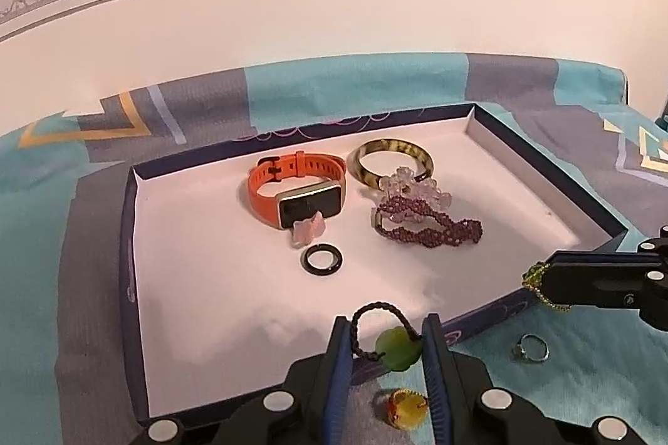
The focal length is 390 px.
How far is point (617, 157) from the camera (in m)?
0.364
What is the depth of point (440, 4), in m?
0.373
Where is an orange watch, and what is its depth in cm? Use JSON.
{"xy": [285, 208], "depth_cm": 22.4}
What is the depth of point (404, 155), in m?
0.313
